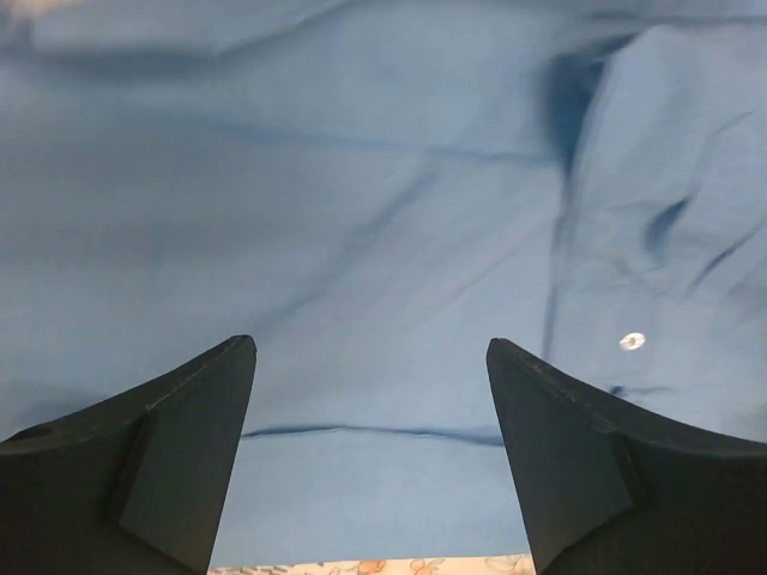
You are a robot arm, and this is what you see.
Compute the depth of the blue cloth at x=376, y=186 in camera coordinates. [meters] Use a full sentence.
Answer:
Along the camera's viewing axis, the blue cloth at x=376, y=186 is 0.235 m out.
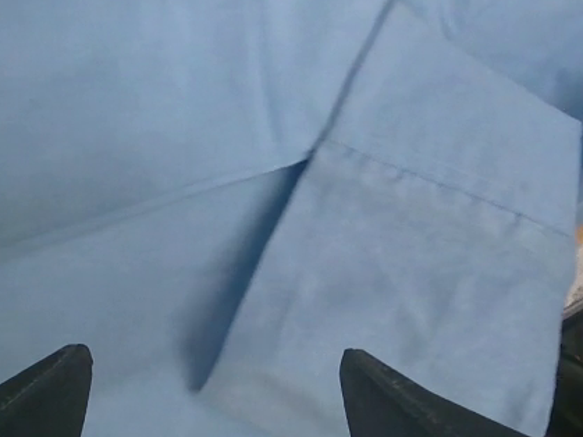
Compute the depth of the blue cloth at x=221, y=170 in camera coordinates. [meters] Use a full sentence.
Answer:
Along the camera's viewing axis, the blue cloth is 0.206 m out.
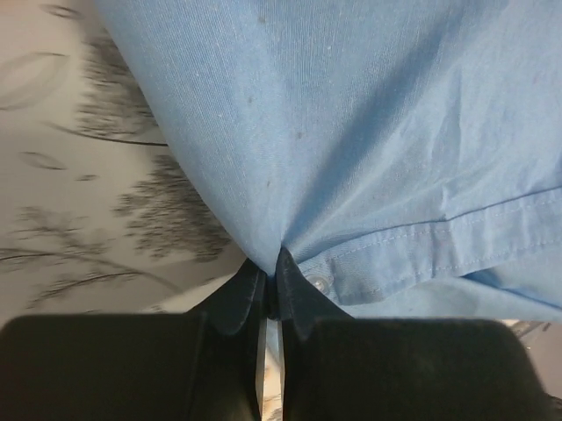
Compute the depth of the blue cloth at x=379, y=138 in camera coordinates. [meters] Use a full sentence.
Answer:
Along the camera's viewing axis, the blue cloth is 0.133 m out.
